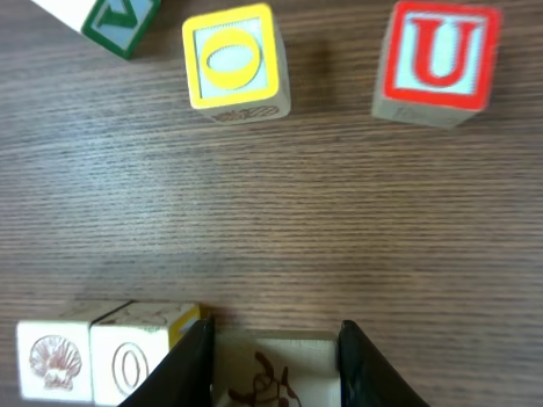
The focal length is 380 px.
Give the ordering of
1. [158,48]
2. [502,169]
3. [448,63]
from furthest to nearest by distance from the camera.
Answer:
[158,48]
[502,169]
[448,63]

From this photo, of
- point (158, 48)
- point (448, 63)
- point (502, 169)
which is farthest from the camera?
point (158, 48)

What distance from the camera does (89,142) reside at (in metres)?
0.16

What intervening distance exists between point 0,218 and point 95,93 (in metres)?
0.07

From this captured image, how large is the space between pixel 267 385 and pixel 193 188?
92mm

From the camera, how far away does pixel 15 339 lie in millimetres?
173

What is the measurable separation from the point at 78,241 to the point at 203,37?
104 millimetres

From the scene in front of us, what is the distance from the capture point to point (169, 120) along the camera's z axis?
0.513 ft

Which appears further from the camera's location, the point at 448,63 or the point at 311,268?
the point at 311,268

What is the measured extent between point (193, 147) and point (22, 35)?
0.314ft

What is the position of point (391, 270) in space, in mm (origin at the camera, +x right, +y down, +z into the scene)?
(46, 26, 142)

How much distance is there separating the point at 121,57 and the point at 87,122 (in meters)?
0.03

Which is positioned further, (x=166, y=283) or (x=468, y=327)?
(x=166, y=283)

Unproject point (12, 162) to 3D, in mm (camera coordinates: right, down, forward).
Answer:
(-117, -18, 170)

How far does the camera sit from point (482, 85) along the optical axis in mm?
107

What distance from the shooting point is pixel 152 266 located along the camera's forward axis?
160mm

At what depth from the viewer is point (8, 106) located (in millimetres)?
170

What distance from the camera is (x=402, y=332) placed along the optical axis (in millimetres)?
142

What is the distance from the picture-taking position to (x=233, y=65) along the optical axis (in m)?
0.12

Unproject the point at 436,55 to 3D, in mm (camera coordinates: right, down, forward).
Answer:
(49, -44, 109)

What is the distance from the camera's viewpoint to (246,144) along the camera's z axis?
15.1 centimetres

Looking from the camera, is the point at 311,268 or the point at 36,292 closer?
the point at 311,268

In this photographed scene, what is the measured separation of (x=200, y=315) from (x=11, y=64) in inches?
5.54
